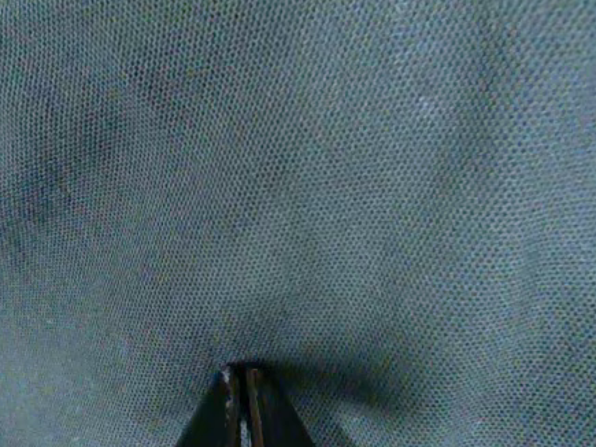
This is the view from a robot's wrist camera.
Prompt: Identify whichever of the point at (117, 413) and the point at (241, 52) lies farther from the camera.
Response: The point at (117, 413)

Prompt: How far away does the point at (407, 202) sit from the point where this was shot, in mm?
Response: 78 mm

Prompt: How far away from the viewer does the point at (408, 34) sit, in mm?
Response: 71 mm

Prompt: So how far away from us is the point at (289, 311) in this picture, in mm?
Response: 88 mm

